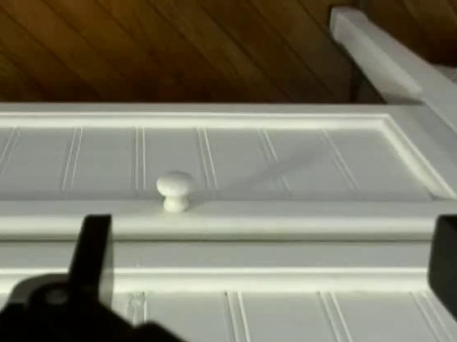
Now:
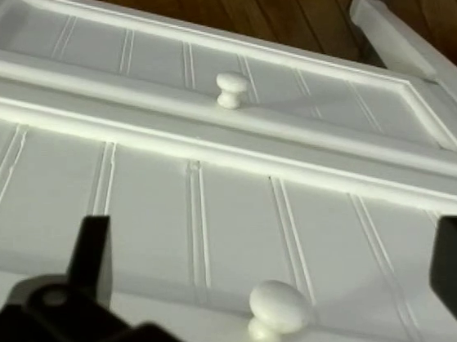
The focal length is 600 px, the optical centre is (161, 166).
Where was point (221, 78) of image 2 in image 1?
[161, 184]
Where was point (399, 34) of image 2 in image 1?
[380, 49]
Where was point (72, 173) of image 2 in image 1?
out of view
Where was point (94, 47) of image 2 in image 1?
[37, 163]
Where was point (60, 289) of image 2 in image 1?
on the gripper
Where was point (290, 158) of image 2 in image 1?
[246, 266]
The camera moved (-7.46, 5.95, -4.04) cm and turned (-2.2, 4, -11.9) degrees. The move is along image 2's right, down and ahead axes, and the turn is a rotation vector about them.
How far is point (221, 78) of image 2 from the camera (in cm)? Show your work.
Same point in image 1: (161, 184)
Lens distortion: small
Without the rotation = (161, 184) rotated by (2.2, -4, 11.9) degrees = (118, 156)
Parallax in x = 118 - 221 = -103 px
Pixels from centre = 118 - 161 = -43 px
Depth = (focal length * move right - pixels from centre * move ahead) / parallax = (600 * (-7.46) - (-43) * (-4.04)) / (-103) = (-4476 - 173.72) / (-103) = -4649.72 / (-103) = 45.1 cm
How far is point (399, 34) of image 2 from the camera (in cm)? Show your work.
Same point in image 1: (380, 49)
Lens distortion: small
Without the rotation = (380, 49) rotated by (2.2, -4, 11.9) degrees = (356, 71)
Parallax in x = 356 - 399 = -43 px
Pixels from centre = 356 - 161 = 195 px
Depth = (focal length * move right - pixels from centre * move ahead) / parallax = (600 * (-7.46) - 195 * (-4.04)) / (-43) = (-4476 - (-787.8)) / (-43) = -3688.2 / (-43) = 85.8 cm
